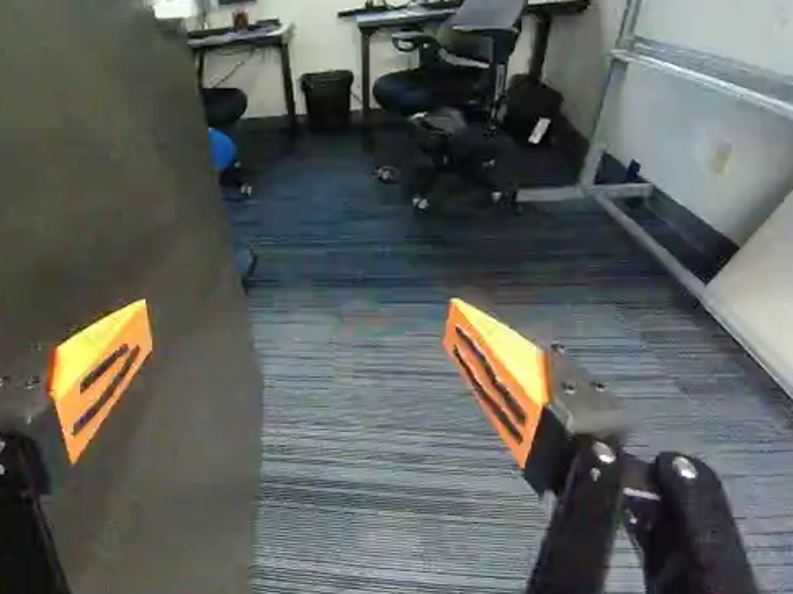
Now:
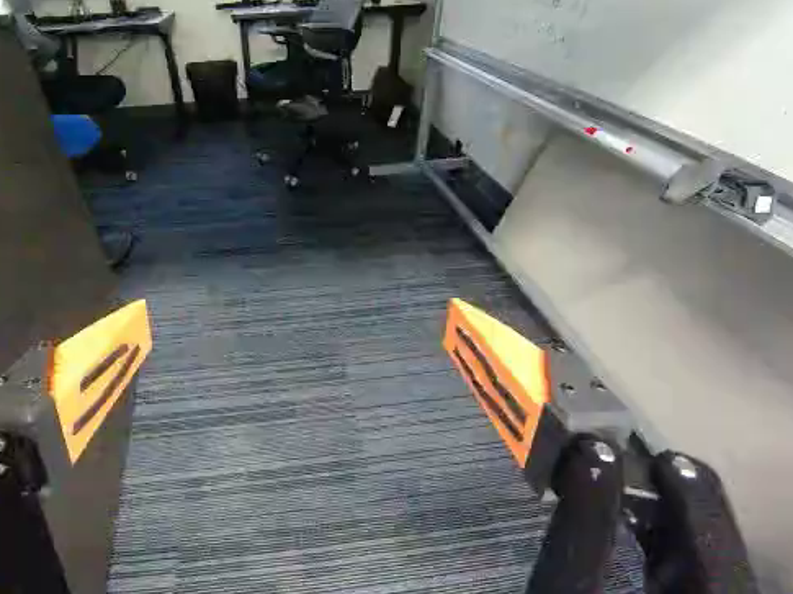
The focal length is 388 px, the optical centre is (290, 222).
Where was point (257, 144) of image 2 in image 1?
[376, 161]
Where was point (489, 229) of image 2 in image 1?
[703, 283]
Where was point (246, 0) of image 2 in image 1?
[369, 6]
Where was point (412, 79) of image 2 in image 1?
[563, 87]
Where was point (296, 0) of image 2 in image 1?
[426, 3]
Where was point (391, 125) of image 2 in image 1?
[533, 141]
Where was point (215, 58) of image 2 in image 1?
[331, 68]
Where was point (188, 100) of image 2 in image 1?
[301, 113]
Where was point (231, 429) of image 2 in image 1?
[379, 516]
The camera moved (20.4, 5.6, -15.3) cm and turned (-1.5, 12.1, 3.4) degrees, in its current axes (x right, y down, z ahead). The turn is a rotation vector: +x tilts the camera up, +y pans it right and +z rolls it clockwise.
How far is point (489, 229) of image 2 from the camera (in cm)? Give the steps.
In image 1: (703, 283)
Lens distortion: too large to triangulate
Depth ≈ 163.5 cm
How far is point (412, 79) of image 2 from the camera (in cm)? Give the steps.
In image 1: (563, 87)
Lens distortion: small
Corrected for the turn = (563, 87) rotated by (1.5, -12.1, -3.4) degrees = (449, 79)
Parallax in x = 449 - 412 = 37 px
Pixels from centre = 449 - 290 = 159 px
Depth = (focal length × move right - pixels from centre × move ahead) / parallax = (388 × 20.4 - 159 × (-15.3)) / 37 = (7915.2 - (-2432.7)) / 37 = 10347.9 / 37 = 279.7 cm
